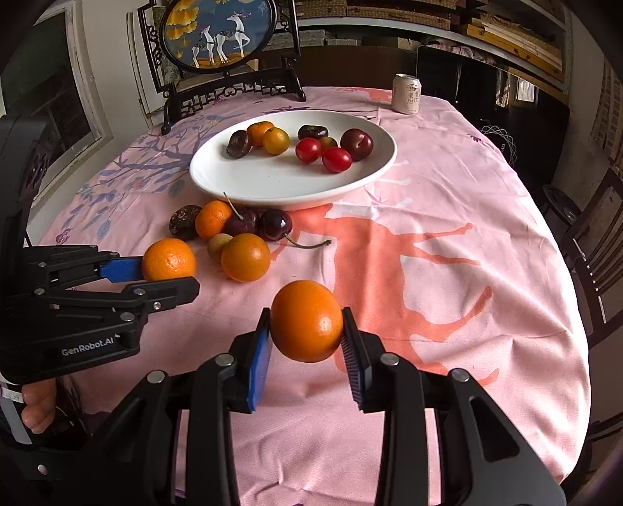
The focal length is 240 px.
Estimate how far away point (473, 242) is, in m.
0.186
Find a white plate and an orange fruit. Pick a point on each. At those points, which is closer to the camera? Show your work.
White plate: pixel (263, 180), depth: about 26.4 cm
Orange fruit: pixel (306, 313), depth: about 9.9 cm
Compare the depths: 9.9 < 26.4
Closer to the camera: orange fruit
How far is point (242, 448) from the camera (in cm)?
9.6
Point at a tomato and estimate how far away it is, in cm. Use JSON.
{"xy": [336, 159], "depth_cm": 24.5}
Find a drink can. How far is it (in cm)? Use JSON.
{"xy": [407, 86], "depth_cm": 38.1}
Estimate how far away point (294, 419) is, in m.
0.109
